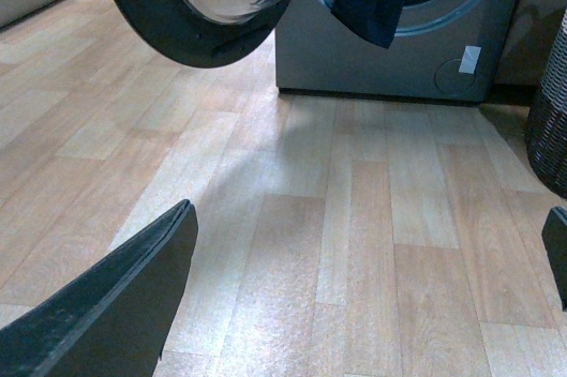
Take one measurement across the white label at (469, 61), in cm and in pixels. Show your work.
Physical size ≈ 7.4 cm
Endpoints: (466, 73), (474, 46)
Apparent size = √((474 − 466)² + (73 − 46)²) = 28 px
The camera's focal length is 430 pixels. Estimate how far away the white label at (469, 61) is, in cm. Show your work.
Distance = focal length × physical size / apparent size = 430 × 7.4 / 28 = 113.6 cm
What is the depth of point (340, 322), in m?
0.657
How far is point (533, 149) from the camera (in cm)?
103.1
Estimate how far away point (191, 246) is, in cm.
10.2
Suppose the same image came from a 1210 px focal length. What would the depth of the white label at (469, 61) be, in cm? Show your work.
Distance = focal length × physical size / apparent size = 1210 × 7.4 / 28 = 319.8 cm
